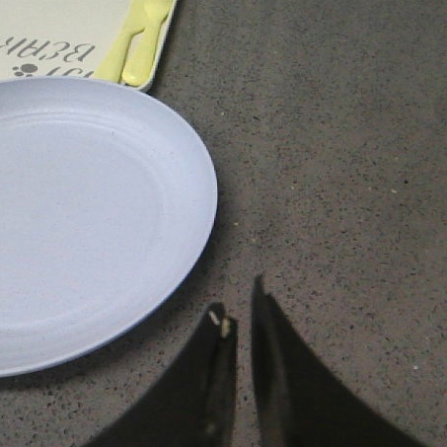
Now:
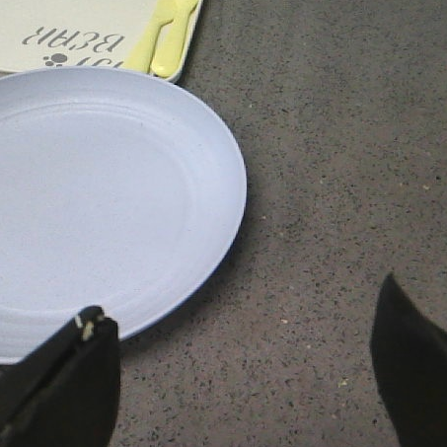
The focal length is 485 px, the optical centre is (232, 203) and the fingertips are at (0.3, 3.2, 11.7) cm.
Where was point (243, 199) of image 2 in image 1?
[214, 206]
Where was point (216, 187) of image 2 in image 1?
[188, 195]
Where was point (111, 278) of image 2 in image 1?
[82, 288]
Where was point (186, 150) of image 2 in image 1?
[158, 158]
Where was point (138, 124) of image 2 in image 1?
[109, 133]
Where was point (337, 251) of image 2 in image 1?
[309, 255]
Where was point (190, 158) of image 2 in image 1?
[162, 166]
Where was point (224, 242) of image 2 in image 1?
[195, 249]
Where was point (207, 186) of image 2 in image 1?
[179, 194]
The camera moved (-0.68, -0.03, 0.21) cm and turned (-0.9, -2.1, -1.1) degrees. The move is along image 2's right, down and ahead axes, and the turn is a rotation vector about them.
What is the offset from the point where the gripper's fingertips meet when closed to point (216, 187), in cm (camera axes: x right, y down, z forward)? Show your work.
Match in image 1: (188, 195)
Lens distortion: small
With the camera's turn undone = (188, 195) rotated by (0.9, 2.1, 1.1) degrees = (206, 187)
Parallax in x = 206 − 216 = -10 px
Pixels from centre = 206 − 232 = -26 px
Depth = (focal length × move right − pixels from centre × move ahead) / parallax = (485 × (-0.68) − (-26) × 0.21) / (-10) = (-329.8 − (-5.46)) / (-10) = -324.34 / (-10) = 32.4 cm
Right of the camera = (x − centre x) × depth / focal length = (216 − 232) × 32.4 / 485 = -1.1 cm
Down from the camera = (y − centre y) × depth / focal length = (187 − 203) × 32.4 / 485 = -1.1 cm
From the fingertips = (right, down, depth) − fingertips = (-1.1, -1.1, 32.4) − (0.3, 3.2, 11.7) = (-1.4, -4.3, 20.7) cm
Between the fingers? no
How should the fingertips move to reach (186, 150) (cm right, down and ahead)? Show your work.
Match in image 1: (158, 158)
Lens distortion: small
With the camera's turn undone = (158, 158) rotated by (0.9, 2.1, 1.1) degrees = (177, 149)
Parallax in x = 177 − 186 = -9 px, too small to triangulate
Estimated depth ≈ 34.5 cm
Right of the camera = (x − centre x) × depth / focal length = (186 − 232) × 34.5 / 485 = -3.3 cm
Down from the camera = (y − centre y) × depth / focal length = (150 − 203) × 34.5 / 485 = -3.8 cm
From the fingertips = (right, down, depth) − fingertips = (-3.3, -3.8, 34.5) − (0.3, 3.2, 11.7) = (-3.6, -7.0, 22.8) cm
Between the fingers? no
